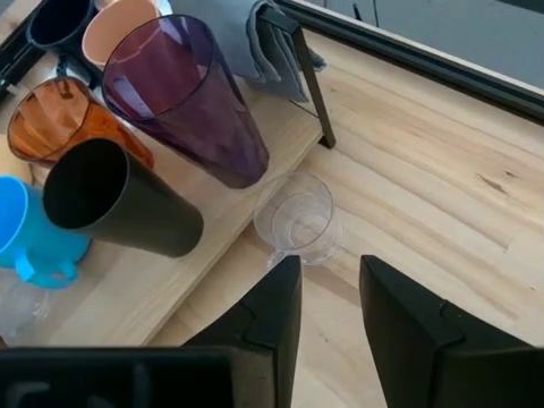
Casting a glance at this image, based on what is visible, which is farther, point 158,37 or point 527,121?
point 527,121

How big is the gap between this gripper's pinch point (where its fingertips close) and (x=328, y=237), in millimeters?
288

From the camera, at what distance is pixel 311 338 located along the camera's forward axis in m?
0.365

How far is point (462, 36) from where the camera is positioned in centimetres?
148.3

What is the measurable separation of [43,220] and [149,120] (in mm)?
191

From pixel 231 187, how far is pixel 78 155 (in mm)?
147

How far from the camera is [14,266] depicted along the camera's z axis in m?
0.365

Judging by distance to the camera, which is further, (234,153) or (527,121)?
(527,121)

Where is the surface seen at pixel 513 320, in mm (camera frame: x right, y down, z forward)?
(222, 107, 315)

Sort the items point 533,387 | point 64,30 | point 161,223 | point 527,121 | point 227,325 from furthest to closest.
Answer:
point 64,30 > point 527,121 > point 161,223 > point 227,325 > point 533,387

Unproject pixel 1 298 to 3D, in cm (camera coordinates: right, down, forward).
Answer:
(-29.6, 10.4, 42.2)

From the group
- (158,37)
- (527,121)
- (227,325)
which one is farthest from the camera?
(527,121)

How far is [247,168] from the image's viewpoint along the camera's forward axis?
1.201 feet

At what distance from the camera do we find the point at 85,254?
0.432 metres

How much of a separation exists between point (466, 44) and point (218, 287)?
156.3 cm

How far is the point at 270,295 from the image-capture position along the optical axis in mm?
77

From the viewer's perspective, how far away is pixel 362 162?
0.413m

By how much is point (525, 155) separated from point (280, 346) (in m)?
0.407

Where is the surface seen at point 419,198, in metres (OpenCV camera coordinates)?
(0.158, -0.005, 0.379)

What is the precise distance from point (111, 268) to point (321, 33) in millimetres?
400

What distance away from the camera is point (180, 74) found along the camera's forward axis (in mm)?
319

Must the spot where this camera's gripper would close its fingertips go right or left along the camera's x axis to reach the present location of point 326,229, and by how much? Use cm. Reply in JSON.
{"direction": "right", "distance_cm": 4.1}

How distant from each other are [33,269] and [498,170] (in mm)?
465

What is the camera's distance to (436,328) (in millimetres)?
62

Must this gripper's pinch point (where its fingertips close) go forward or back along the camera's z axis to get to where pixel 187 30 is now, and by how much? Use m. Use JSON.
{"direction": "forward", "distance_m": 0.177}

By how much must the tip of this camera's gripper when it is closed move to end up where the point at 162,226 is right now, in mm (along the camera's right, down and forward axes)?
(-116, 0, 226)

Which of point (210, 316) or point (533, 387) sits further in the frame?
point (210, 316)
